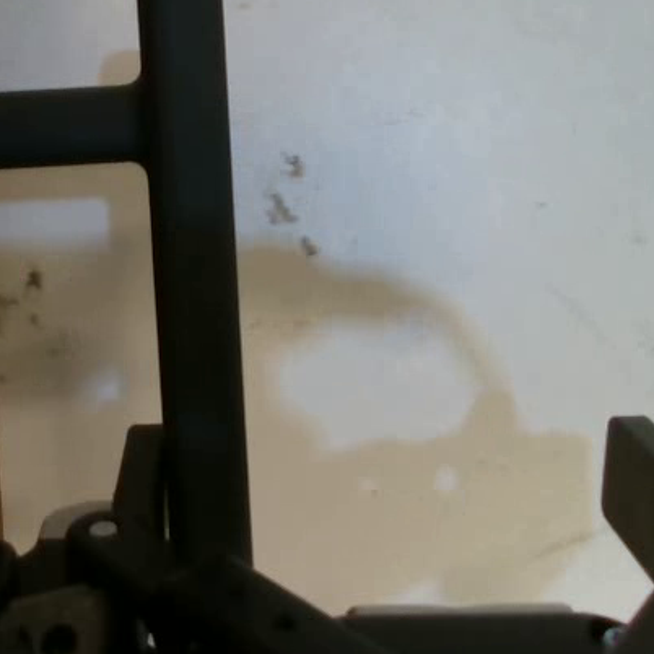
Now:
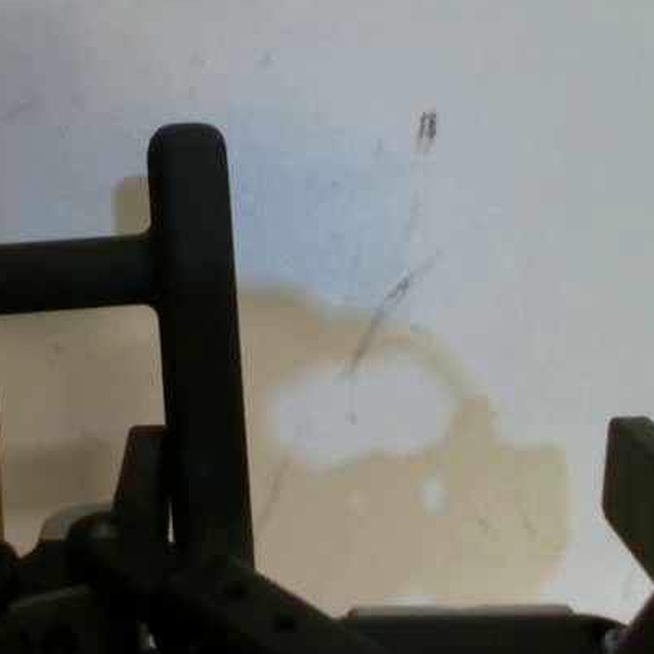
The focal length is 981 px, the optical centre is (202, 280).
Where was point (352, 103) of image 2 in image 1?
out of view
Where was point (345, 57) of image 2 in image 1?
out of view
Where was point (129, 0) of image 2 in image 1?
out of view
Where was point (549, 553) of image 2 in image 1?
out of view
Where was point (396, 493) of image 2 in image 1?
out of view
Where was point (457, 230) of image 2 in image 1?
out of view
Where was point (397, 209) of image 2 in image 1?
out of view
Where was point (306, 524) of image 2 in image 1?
out of view
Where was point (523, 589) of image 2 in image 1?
out of view
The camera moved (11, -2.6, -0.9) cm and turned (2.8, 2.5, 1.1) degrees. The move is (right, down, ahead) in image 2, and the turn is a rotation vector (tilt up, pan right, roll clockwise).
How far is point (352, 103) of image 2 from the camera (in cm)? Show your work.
Match in image 1: out of view, so can't triangulate
Depth ≈ 25.7 cm
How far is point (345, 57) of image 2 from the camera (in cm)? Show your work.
Match in image 1: out of view, so can't triangulate
Depth ≈ 25.6 cm
